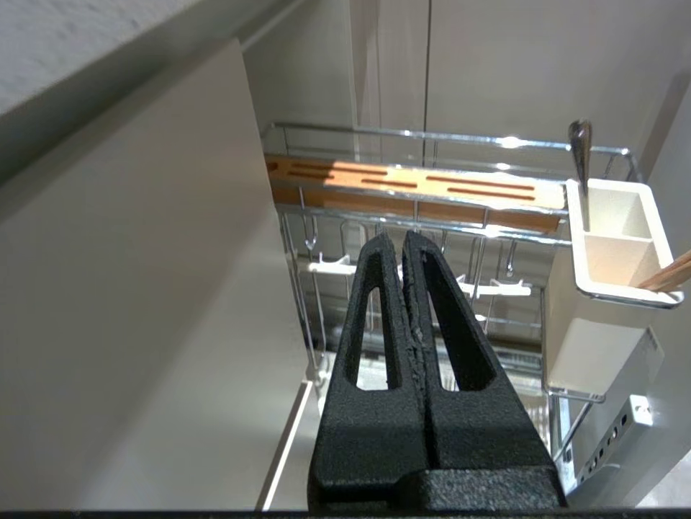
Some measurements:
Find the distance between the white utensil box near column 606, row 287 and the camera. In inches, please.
about 15.3 inches
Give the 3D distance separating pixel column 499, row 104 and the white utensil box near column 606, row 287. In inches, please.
about 13.0 inches
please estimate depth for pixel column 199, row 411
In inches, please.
about 12.0 inches
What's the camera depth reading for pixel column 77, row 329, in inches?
about 7.7 inches
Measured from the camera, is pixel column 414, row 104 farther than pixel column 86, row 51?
yes
